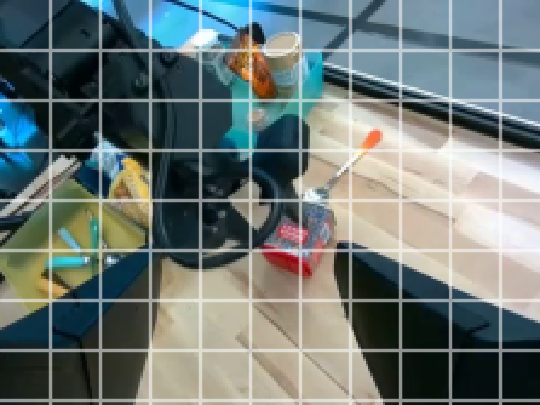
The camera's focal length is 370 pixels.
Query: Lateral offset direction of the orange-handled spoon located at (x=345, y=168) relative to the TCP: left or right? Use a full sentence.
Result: Horizontally, the orange-handled spoon located at (x=345, y=168) is offset from the gripper to the right.
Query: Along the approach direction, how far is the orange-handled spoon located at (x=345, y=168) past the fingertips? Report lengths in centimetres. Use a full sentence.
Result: In the pointing direction, the distance still to close between the jaws and the orange-handled spoon located at (x=345, y=168) is 40.5 cm.
